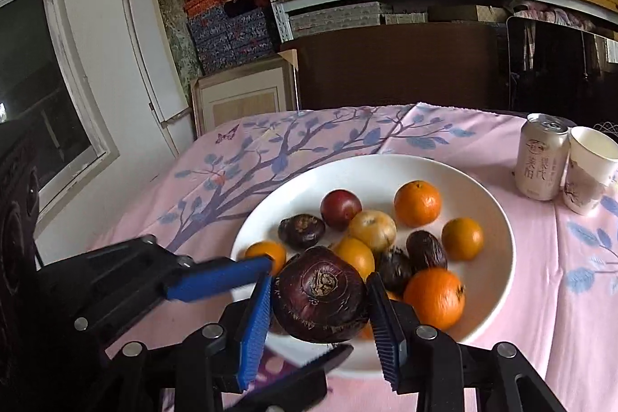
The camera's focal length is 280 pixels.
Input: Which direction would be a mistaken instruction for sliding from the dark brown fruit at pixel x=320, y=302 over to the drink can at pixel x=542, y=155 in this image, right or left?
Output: Left.
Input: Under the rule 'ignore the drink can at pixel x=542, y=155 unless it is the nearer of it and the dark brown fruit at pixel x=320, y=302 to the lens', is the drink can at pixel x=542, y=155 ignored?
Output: Yes.
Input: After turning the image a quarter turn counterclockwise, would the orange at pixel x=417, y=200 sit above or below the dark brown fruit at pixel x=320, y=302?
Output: Above.
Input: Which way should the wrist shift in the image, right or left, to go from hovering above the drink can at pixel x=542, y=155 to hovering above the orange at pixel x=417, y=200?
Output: Left.
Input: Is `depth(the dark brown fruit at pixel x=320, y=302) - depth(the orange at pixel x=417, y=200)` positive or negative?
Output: Negative.
